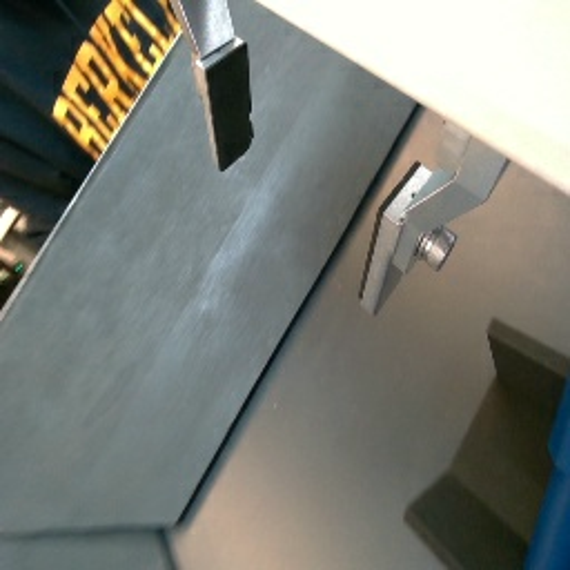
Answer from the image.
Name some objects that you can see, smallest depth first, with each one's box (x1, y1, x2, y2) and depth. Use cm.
1. dark gray bracket: [405, 321, 570, 570], 17.5 cm
2. dark gray panel: [0, 2, 412, 530], 29.9 cm

